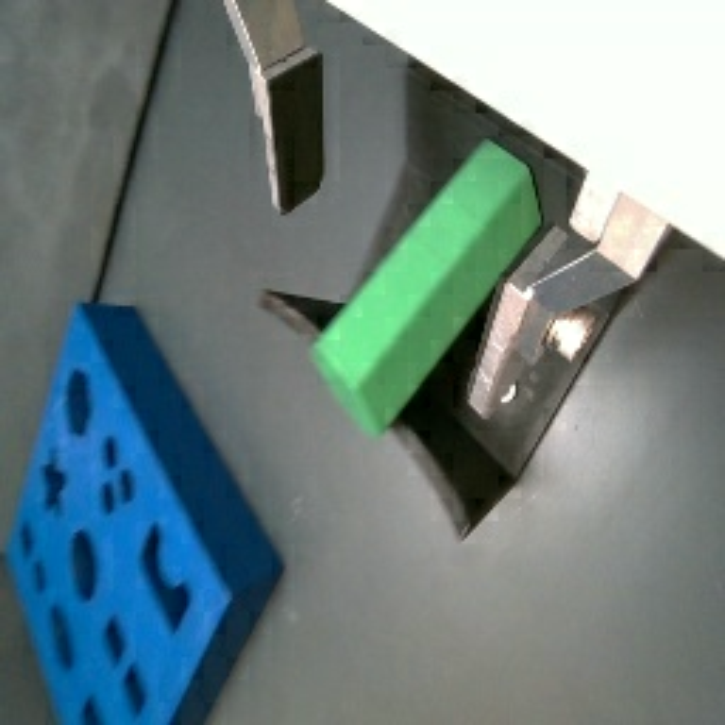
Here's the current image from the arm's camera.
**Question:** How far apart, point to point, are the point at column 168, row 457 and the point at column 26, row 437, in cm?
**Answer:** 26.1 cm

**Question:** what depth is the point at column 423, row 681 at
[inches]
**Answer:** 9.7 in

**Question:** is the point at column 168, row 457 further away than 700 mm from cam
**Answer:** nope

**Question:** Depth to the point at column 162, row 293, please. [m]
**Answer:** 0.372 m

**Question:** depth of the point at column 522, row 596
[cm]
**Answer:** 21.8 cm

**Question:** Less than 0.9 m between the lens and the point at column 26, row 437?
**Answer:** yep

